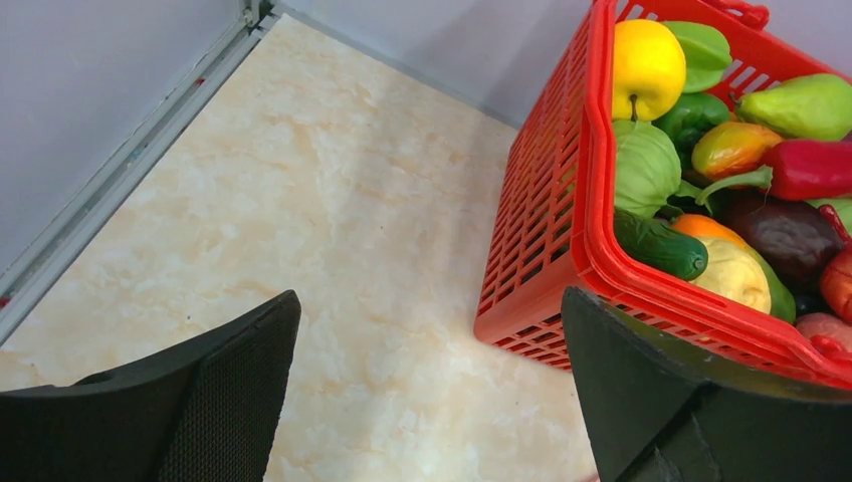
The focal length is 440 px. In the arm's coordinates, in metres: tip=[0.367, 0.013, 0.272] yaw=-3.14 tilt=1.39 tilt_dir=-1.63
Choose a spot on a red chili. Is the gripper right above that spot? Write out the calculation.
Red chili: at (814, 169)
Spot straight below the gripper: (332, 404)
Offset right in the picture ≈ 0.297 m
Offset up in the picture ≈ 0.142 m
Picture right, in the arm's axes = (cos(yaw), sin(yaw)) = (cos(-3.14), sin(-3.14)) = (-1.000, -0.002)
Picture up, in the arm's axes = (-sin(yaw), cos(yaw)) = (0.002, -1.000)
Move = offset right × picture right + offset up × picture up = 0.297 × (-1.000, -0.002) + 0.142 × (0.002, -1.000) = (-0.297, -0.143) m
New position = tip + move = (0.367, 0.013) + (-0.297, -0.143) = (0.070, -0.130) m
Distance to move = √((-0.297)² + (-0.143)²) = 0.330 m
Lined up (within 0.02 m)? 0.330 ≥ 0.02, so no
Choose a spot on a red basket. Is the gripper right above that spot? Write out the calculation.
Red basket: at (594, 201)
Spot straight below the gripper: (332, 404)
Offset right in the picture ≈ 0.092 m
Offset up in the picture ≈ 0.070 m
Picture right, in the arm's axes = (cos(yaw), sin(yaw)) = (cos(-3.14), sin(-3.14)) = (-1.000, -0.002)
Picture up, in the arm's axes = (-sin(yaw), cos(yaw)) = (0.002, -1.000)
Move = offset right × picture right + offset up × picture up = 0.092 × (-1.000, -0.002) + 0.070 × (0.002, -1.000) = (-0.092, -0.070) m
New position = tip + move = (0.367, 0.013) + (-0.092, -0.070) = (0.275, -0.057) m
Distance to move = √((-0.092)² + (-0.070)²) = 0.116 m
Lined up (within 0.02 m)? 0.116 ≥ 0.02, so no
